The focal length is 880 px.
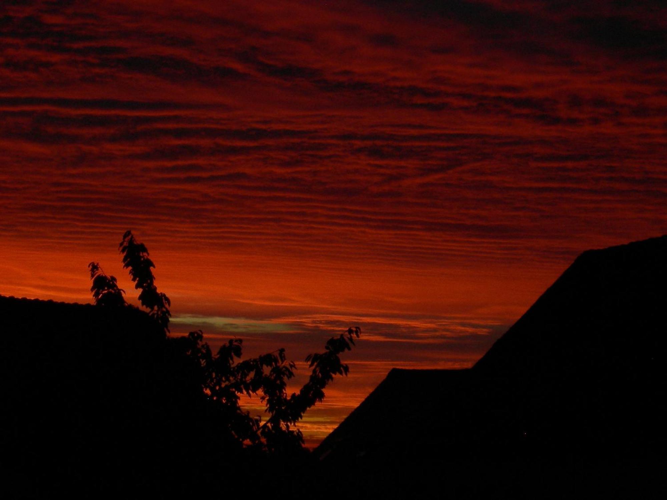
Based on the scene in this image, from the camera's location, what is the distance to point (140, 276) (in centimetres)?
1709

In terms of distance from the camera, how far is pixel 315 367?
17062 mm

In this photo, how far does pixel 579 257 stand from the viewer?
17.8 metres

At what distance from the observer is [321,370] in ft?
55.6

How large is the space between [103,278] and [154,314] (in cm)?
120

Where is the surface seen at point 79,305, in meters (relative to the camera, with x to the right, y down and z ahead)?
(-5.05, 1.10, 17.56)

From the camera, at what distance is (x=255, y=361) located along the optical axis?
17.1 m

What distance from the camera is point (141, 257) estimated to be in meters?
17.2

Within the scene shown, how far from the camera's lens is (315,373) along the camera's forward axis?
1700cm

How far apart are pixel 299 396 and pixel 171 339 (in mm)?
2750

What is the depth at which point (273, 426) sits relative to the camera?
54.5ft

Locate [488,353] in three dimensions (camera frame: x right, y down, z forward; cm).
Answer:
(312, 208, 1777)

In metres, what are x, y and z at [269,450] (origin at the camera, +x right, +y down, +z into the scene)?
(-1.19, 3.73, 16.42)

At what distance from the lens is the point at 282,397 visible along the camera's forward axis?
1697cm
